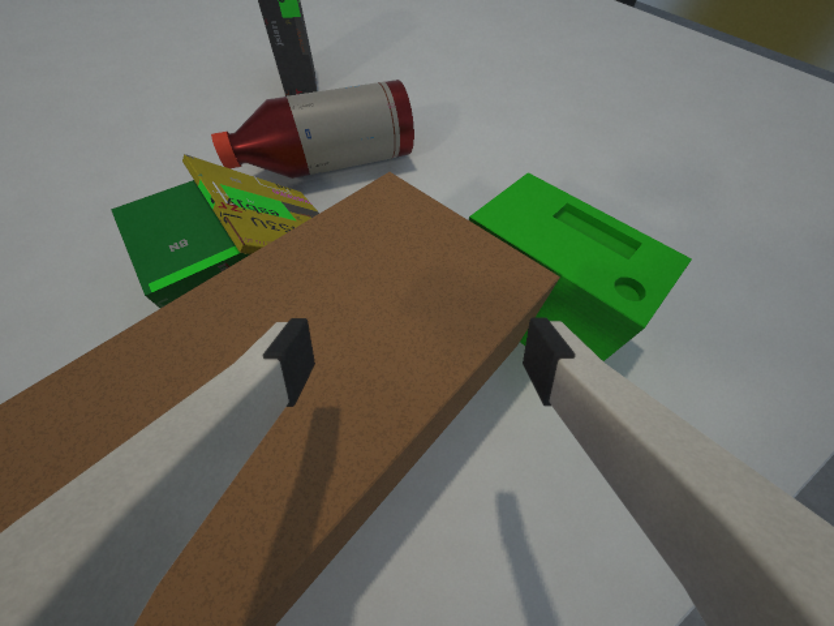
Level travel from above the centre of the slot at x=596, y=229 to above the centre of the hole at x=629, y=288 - 4.4 cm
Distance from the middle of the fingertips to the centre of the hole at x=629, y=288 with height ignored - 12.4 cm
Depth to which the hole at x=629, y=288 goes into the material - 0.6 cm
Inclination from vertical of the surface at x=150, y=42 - 90°
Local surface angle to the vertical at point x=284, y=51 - 0°
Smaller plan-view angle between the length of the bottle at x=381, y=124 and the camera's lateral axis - 21°
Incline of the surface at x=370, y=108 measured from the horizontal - 40°
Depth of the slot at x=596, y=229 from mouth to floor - 0.6 cm
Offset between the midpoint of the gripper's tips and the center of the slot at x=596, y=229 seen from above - 14.5 cm
